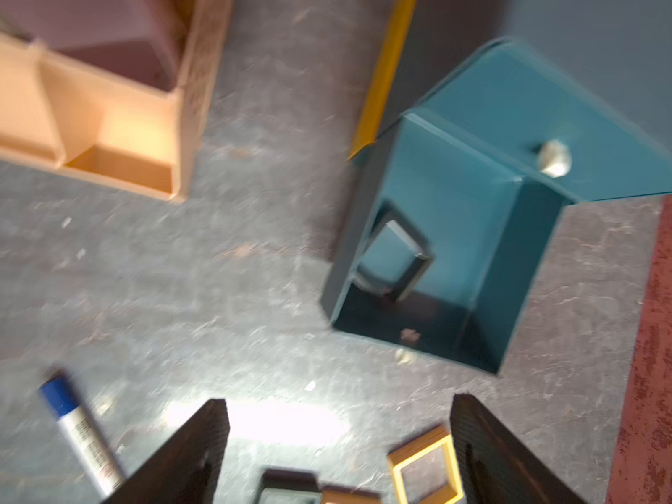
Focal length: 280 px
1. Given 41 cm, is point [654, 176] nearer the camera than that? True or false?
true
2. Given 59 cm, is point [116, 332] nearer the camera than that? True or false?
true
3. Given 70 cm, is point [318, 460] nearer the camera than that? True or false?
true
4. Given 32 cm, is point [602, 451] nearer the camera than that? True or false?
false
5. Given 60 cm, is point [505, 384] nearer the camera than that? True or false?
true
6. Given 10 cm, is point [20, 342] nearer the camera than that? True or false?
false
